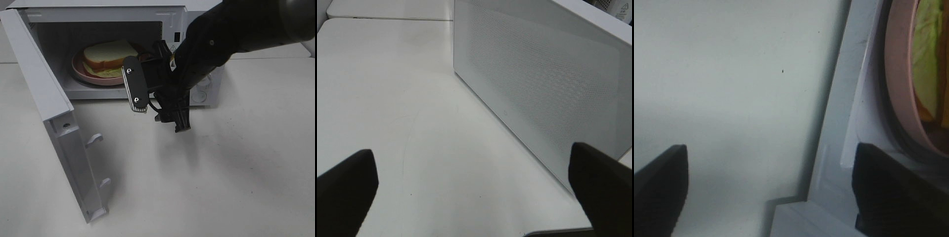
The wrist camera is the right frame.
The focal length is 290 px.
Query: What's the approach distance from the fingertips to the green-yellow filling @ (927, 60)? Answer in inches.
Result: Counting only the direction the gripper points, the green-yellow filling @ (927, 60) is ahead of the jaw tips by 5.1 inches.
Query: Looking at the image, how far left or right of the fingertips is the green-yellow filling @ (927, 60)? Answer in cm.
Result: For the fingers to line up with the green-yellow filling @ (927, 60), the hand should shift 13.2 centimetres to the right.
